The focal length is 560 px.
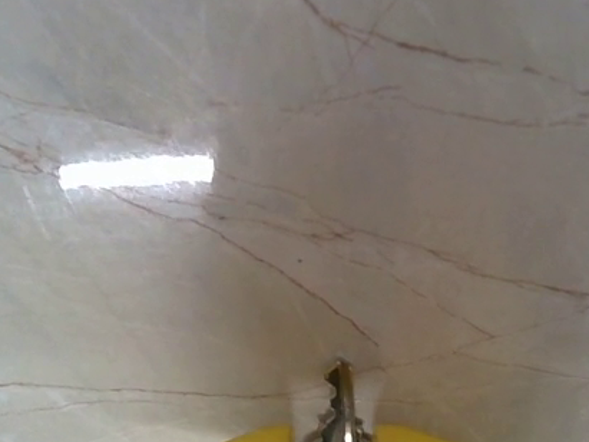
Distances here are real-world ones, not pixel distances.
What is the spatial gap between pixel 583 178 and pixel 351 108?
0.03m

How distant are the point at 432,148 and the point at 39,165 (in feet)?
0.16

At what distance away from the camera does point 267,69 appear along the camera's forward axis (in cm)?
6.2

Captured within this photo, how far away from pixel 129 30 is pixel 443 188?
1.54 inches

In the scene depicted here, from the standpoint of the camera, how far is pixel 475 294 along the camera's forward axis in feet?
0.24

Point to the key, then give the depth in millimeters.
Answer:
[340, 414], 87 millimeters

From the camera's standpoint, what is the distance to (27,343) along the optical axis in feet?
0.30

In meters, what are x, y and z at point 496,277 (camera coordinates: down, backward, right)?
(0.007, -0.071, 0.026)

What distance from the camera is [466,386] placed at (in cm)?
8.2

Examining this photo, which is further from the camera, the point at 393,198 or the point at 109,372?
the point at 109,372

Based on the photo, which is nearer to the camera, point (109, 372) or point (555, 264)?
point (555, 264)

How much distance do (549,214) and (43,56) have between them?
0.06 metres

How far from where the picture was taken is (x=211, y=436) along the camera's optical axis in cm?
9.8

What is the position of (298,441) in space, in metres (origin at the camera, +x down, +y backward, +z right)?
(0.038, -0.095, 0.001)

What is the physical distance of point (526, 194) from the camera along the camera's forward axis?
6.5 cm

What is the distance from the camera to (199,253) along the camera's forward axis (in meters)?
0.08

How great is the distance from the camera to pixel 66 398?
97mm
